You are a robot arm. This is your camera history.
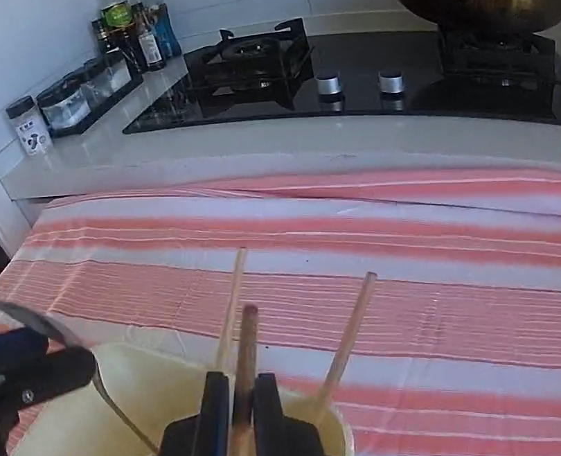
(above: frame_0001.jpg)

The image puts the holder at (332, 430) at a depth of 6 inches.
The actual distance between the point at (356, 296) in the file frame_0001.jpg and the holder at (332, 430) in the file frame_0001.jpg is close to 9 inches.
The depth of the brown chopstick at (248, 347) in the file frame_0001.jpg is 5 inches.
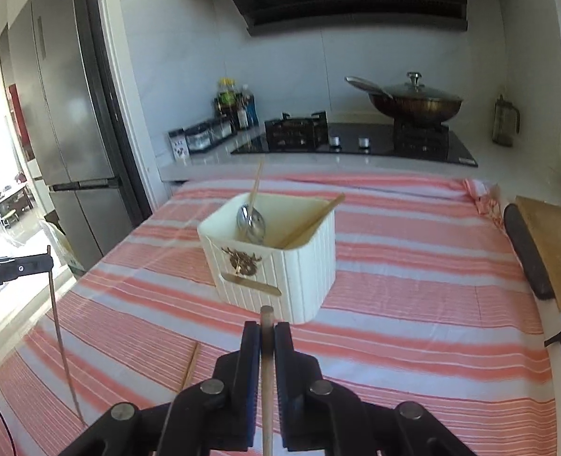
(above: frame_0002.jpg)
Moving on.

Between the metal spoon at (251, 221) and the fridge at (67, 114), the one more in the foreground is the metal spoon.
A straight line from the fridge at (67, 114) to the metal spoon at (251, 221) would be 41 inches long.
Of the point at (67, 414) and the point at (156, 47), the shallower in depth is the point at (67, 414).
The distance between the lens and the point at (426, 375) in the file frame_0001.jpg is 12 inches.
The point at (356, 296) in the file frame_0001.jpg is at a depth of 15 inches.
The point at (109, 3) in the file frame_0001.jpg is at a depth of 34 inches.
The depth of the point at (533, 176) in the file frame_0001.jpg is 15 inches.
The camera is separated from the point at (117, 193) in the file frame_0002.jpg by 39 inches.
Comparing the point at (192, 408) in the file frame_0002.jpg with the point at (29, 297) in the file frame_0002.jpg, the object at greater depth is the point at (29, 297) in the file frame_0002.jpg.
